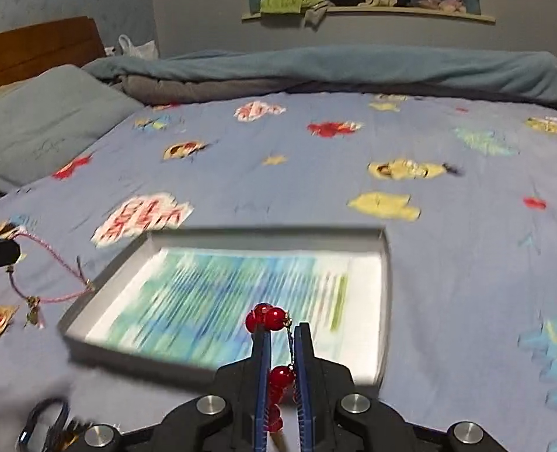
**Please tell me whether pixel (272, 287) or pixel (482, 111) is farther from the camera.**
pixel (482, 111)

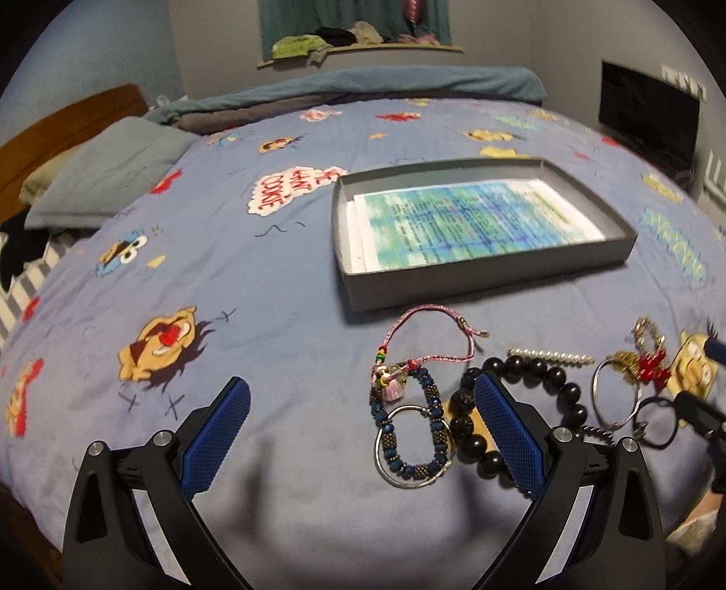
**Please tell me whether pixel (266, 369) or pixel (470, 95) is farther from the camera.**
pixel (470, 95)

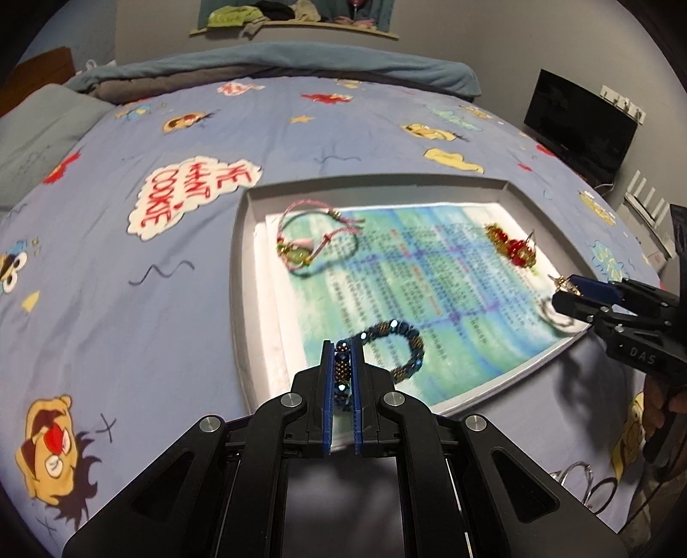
**Please tell me whether pixel (507, 365) or pixel (465, 125) is farther from the camera.**
pixel (465, 125)

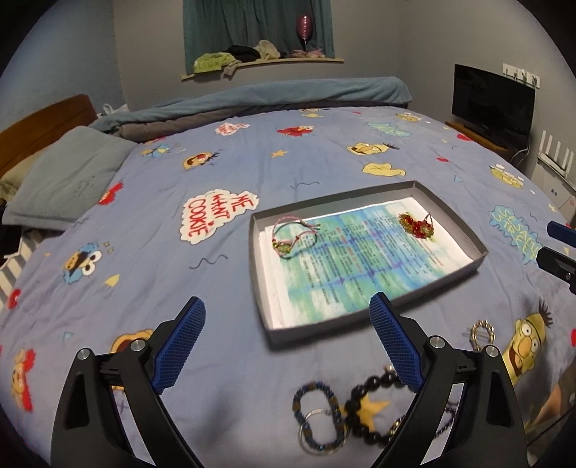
**Please tell me whether pixel (151, 314) or pixel (237, 140) is farther from the camera.**
pixel (237, 140)

